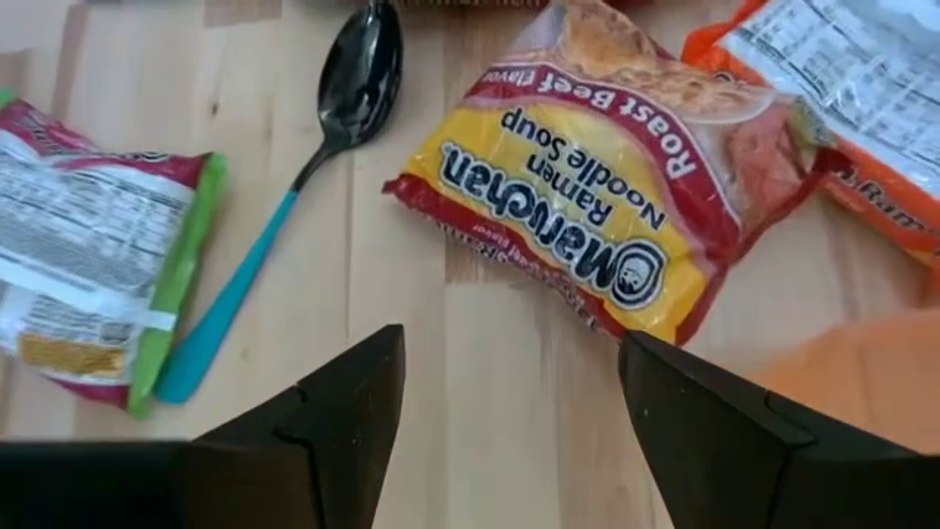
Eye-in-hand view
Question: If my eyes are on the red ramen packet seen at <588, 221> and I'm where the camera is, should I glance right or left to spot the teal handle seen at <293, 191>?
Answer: left

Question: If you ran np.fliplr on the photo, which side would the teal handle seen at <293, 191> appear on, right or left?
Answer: right

